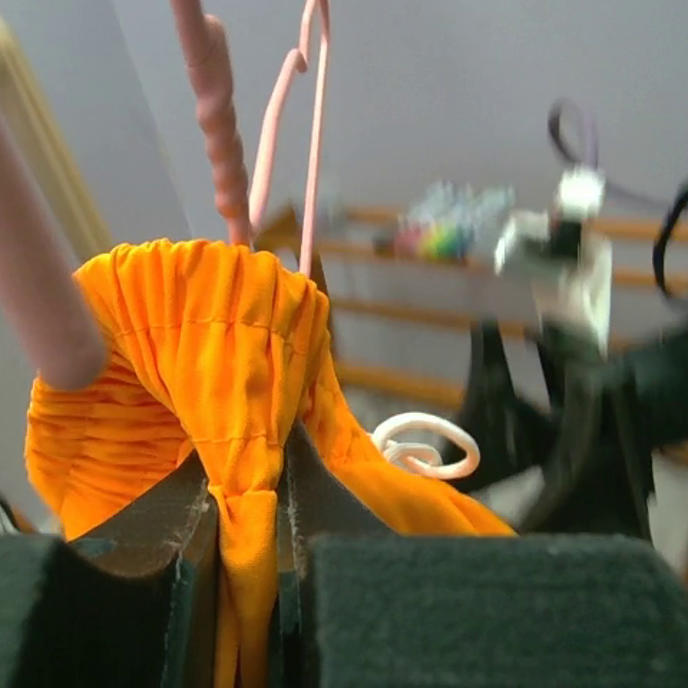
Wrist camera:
How much space is there between your fingertips and the shorts seen at column 251, row 387?
A: 4.7 cm B: 0.5 cm C: 1.1 cm D: 2.2 cm
A
